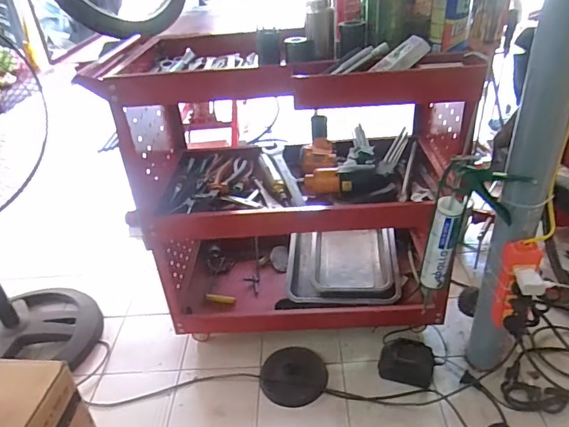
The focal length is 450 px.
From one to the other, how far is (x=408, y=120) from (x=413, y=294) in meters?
0.451

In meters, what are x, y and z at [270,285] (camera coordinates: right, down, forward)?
(-0.038, 0.198, 1.230)

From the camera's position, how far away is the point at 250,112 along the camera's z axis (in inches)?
84.92

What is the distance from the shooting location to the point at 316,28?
0.756 metres

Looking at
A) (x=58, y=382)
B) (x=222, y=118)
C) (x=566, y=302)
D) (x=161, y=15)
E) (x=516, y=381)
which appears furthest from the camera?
(x=222, y=118)

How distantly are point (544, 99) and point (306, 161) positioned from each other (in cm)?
53.3

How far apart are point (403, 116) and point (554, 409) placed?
2.426ft

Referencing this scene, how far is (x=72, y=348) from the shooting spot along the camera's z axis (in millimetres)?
1144

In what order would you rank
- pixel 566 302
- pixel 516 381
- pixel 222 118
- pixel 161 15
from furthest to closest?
pixel 222 118 > pixel 161 15 > pixel 566 302 > pixel 516 381

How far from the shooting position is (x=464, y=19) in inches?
28.16

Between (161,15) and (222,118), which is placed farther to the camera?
(222,118)

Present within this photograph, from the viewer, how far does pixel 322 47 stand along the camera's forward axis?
0.773 metres

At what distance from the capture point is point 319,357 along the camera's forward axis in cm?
105.4

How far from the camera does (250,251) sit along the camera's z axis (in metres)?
1.333

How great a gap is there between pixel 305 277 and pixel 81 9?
42.07 inches

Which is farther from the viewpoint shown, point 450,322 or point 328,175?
point 450,322

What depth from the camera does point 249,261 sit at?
1.305 metres

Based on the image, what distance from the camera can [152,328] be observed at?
1232 millimetres

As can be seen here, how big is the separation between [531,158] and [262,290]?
28.74 inches

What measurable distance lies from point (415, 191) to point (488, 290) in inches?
10.18

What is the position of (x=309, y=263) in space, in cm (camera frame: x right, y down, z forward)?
(6.8, 13.8, 123.3)

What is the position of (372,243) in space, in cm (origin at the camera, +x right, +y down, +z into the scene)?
(25.1, 8.6, 127.5)

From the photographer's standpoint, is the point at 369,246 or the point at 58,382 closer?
the point at 58,382
